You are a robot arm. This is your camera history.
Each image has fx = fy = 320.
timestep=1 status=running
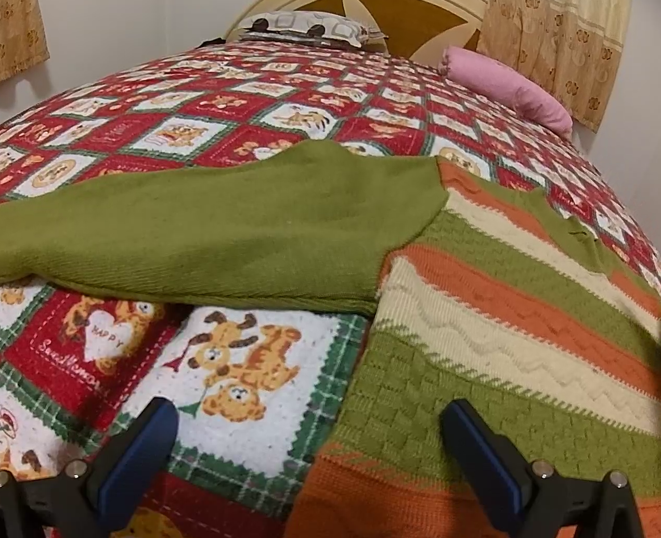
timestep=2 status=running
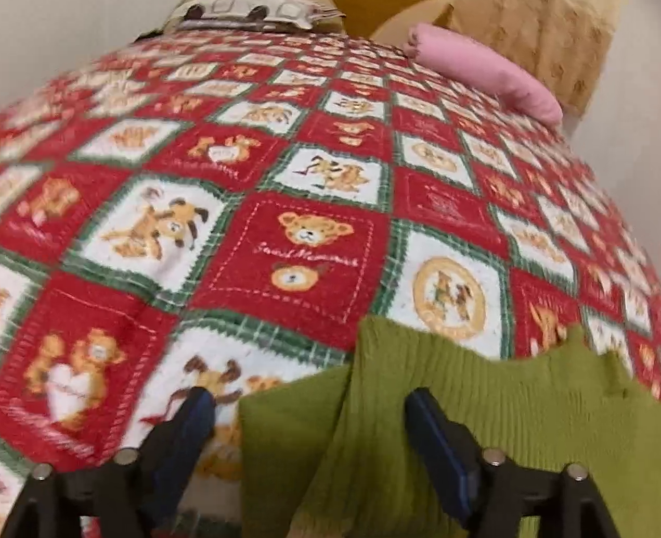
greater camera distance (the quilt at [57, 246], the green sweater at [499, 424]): quilt
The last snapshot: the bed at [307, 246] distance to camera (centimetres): 17.1
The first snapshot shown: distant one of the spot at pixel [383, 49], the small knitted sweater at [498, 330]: spot at pixel [383, 49]
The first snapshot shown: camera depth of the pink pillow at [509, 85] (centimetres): 87.8
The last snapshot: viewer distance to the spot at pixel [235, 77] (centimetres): 40.3
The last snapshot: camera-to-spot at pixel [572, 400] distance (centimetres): 13.6
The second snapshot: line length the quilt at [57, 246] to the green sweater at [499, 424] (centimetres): 25.4
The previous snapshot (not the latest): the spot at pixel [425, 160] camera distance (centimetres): 26.8
